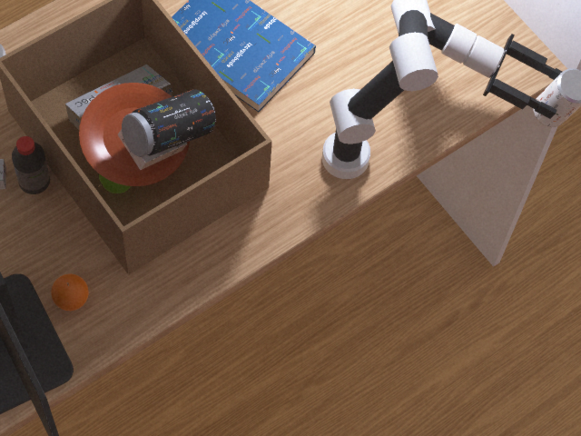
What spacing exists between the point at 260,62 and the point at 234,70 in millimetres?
51

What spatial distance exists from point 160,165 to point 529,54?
2.257ft

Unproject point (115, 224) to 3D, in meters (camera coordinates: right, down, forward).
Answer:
(-0.286, 0.011, 2.300)

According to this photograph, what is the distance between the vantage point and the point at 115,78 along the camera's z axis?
2611mm

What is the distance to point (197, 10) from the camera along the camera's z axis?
2659mm

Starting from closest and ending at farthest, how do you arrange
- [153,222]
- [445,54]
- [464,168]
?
1. [153,222]
2. [445,54]
3. [464,168]

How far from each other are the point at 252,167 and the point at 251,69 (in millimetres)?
271

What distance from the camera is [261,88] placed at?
2.588 meters

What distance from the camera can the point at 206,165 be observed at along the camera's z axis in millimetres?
2538

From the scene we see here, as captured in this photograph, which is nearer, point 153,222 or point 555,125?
point 153,222

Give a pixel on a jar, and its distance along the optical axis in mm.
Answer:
(168, 123), 2349 mm

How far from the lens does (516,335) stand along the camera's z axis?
132.54 inches

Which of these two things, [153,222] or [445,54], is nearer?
[153,222]

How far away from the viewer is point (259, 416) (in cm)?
324.7

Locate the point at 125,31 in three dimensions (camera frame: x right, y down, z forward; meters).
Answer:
(-0.304, -0.345, 2.596)

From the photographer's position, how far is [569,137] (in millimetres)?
3619

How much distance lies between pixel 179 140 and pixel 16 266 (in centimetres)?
36.3

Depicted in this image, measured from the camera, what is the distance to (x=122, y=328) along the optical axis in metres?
2.394

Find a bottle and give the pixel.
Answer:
(30, 166)
